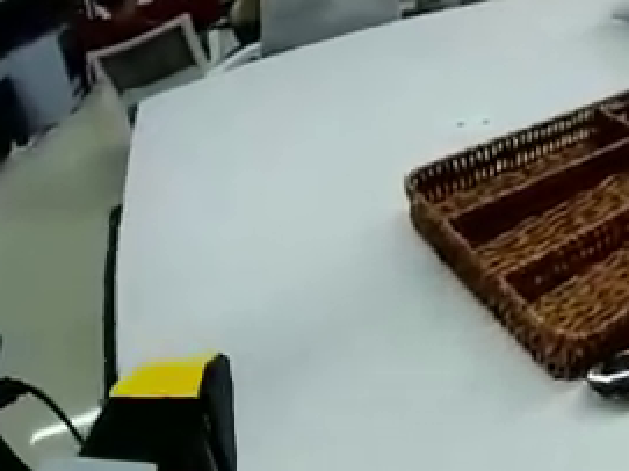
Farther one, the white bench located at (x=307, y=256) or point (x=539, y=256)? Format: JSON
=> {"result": "white bench located at (x=307, y=256)"}
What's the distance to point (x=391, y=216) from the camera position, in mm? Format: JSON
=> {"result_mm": 505}
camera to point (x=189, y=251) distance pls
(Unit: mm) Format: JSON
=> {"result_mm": 541}
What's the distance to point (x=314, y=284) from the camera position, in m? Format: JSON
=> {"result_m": 0.454}
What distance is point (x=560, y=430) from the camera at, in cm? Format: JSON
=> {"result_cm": 27.6}
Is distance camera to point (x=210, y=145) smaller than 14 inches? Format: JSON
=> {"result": false}
